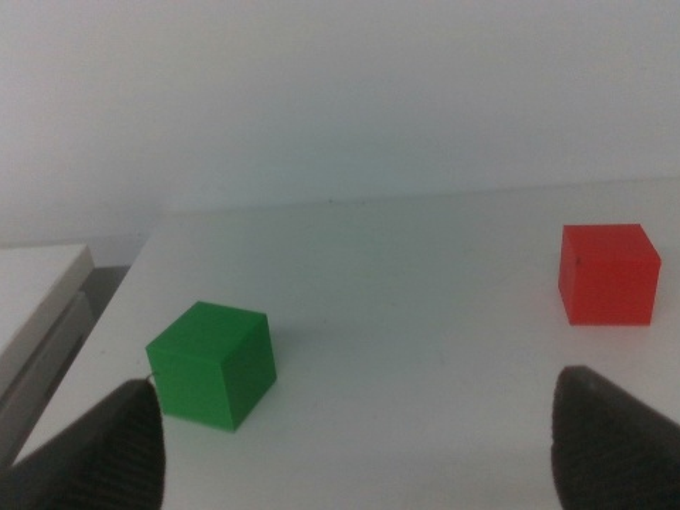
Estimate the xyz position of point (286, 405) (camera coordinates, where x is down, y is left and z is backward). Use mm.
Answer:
(94, 33, -400)

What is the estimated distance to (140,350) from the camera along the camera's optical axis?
0.469 metres

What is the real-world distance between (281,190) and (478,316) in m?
0.274

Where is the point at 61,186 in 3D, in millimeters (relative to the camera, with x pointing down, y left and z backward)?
(-71, 287, -663)

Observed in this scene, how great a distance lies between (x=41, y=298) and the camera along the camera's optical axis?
1.780ft

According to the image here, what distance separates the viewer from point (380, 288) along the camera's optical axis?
1.684ft

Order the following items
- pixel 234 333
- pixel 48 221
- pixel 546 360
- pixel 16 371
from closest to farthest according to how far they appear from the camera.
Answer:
pixel 234 333
pixel 546 360
pixel 16 371
pixel 48 221

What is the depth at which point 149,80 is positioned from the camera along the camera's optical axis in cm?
60.6

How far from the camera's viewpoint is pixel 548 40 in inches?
22.73

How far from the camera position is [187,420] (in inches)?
15.53

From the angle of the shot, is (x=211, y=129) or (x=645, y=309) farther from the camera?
(x=211, y=129)

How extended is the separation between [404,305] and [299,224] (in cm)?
18.1

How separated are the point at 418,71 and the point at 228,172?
212 millimetres

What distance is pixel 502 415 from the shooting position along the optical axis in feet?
1.233

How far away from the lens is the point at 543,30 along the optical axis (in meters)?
0.574

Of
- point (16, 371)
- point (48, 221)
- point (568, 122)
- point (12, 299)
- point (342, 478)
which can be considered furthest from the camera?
point (48, 221)

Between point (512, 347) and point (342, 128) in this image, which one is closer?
point (512, 347)

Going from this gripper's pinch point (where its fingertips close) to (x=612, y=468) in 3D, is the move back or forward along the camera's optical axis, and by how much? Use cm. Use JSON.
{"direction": "back", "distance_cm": 2.3}

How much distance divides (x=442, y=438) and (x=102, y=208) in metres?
0.463

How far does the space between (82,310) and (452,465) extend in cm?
39.7

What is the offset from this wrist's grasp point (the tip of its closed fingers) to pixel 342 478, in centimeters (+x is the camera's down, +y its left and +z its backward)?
(8.9, 0.2, -22.7)

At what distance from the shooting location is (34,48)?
0.595 m

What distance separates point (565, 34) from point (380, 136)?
0.616ft

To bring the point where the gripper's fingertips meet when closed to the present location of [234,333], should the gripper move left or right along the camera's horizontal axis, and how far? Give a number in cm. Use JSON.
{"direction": "left", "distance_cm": 6.6}

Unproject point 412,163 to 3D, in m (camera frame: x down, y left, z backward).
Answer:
(-0.092, -0.073, -0.642)

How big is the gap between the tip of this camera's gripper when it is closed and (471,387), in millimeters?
296

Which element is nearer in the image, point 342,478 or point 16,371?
point 342,478
